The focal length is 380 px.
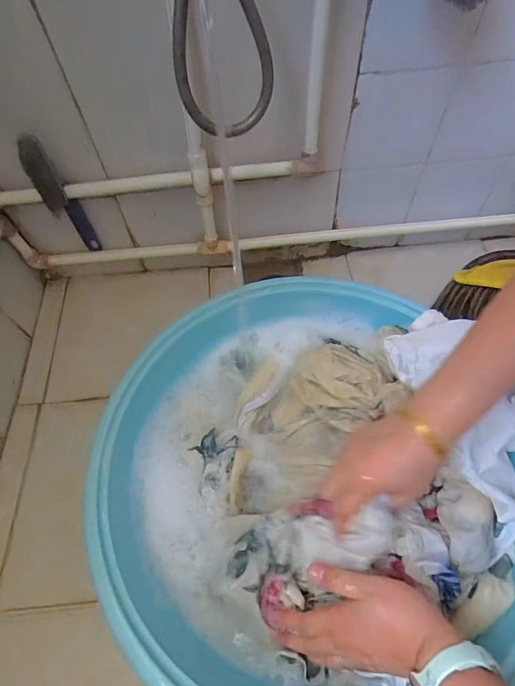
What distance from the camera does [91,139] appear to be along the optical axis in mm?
566

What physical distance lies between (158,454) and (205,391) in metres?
0.112

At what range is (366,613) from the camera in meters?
0.343

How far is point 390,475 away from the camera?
1.152 ft

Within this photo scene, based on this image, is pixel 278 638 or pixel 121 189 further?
pixel 121 189

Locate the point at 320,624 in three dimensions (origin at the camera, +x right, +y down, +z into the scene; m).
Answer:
(0.061, 0.271, 0.367)

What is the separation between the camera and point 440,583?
388mm

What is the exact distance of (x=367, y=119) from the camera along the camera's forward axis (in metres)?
0.604

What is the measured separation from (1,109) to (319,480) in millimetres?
641

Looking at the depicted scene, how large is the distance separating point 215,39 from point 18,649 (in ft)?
2.610

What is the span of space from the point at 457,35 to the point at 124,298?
0.693 metres

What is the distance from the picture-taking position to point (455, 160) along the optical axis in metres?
0.685

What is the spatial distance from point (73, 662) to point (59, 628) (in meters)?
0.044

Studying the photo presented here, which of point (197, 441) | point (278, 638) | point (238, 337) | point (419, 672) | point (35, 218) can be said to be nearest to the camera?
point (419, 672)

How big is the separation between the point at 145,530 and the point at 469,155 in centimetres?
79.5

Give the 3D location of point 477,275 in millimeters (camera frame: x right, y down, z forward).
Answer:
(413, -127, 718)

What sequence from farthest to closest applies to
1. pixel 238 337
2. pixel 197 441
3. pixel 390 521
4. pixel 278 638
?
1. pixel 238 337
2. pixel 197 441
3. pixel 278 638
4. pixel 390 521

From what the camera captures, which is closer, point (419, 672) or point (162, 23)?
point (419, 672)

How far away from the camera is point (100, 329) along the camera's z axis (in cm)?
76.8

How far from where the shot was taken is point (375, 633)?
1.106 feet

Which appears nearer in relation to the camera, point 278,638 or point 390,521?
point 390,521

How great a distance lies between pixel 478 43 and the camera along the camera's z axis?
521 mm

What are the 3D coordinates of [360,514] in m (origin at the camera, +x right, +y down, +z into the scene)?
(0.099, 0.165, 0.366)
